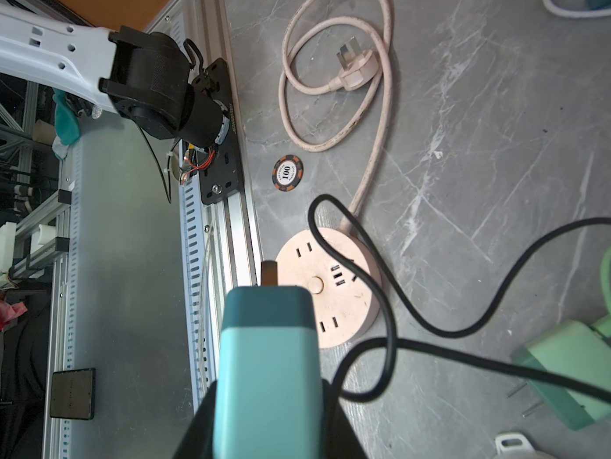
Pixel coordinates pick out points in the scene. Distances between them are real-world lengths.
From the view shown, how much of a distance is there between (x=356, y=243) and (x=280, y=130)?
16.8 centimetres

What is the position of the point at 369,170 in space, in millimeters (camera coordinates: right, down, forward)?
(56, -50, 278)

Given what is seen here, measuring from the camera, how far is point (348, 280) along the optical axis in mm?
256

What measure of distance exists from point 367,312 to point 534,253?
4.74 inches

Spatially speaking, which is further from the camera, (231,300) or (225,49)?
(225,49)

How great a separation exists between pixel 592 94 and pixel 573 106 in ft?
0.04

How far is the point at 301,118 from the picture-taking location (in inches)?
13.39

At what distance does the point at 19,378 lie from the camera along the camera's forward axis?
61.2cm

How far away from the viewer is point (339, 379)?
116 millimetres

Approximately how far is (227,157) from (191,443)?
0.35 m

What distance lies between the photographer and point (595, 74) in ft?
0.74

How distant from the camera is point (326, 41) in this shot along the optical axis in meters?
0.34

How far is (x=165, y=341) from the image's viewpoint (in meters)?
0.40

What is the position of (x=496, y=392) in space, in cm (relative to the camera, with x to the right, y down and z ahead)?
(13.2, 10.7, 22.5)

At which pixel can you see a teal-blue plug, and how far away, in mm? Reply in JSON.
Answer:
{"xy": [266, 381], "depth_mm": 71}

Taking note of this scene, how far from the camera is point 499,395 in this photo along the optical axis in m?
0.23

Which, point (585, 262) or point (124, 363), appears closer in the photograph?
point (585, 262)

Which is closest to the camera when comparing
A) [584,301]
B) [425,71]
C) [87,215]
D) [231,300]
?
[231,300]
